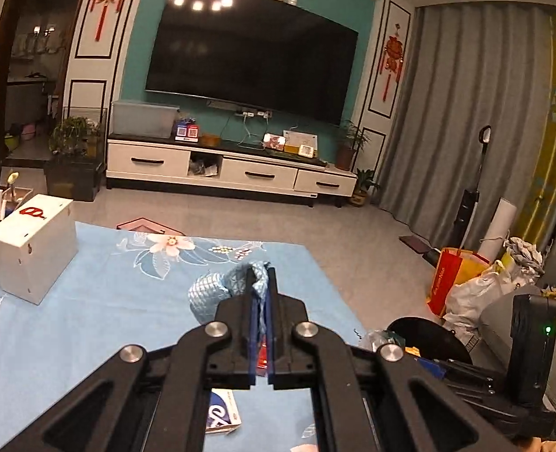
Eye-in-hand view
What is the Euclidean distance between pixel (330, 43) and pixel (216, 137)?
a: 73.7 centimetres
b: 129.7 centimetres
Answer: b
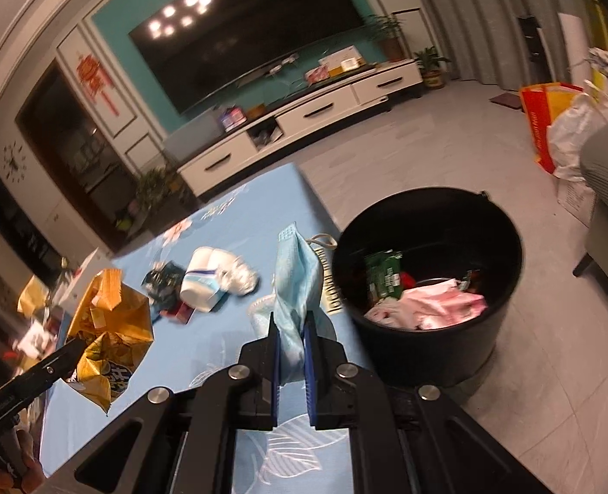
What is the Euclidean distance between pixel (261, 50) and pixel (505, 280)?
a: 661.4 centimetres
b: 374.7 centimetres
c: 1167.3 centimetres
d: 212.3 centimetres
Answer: d
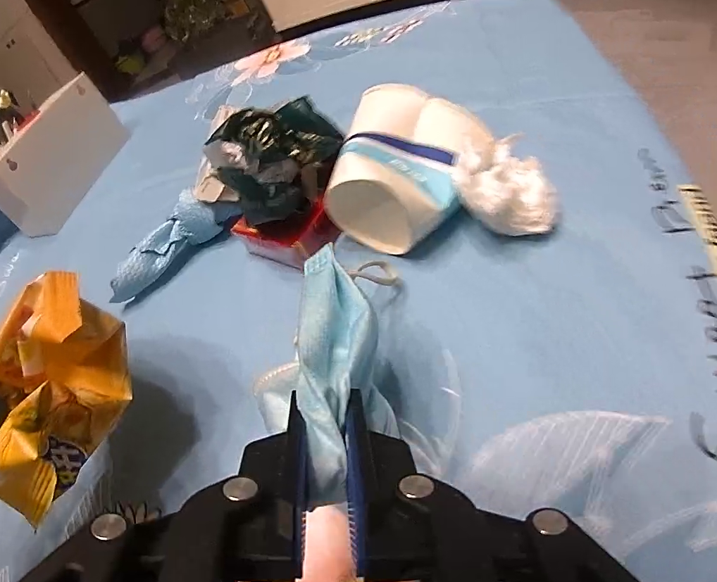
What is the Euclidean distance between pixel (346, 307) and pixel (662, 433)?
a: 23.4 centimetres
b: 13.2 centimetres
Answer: b
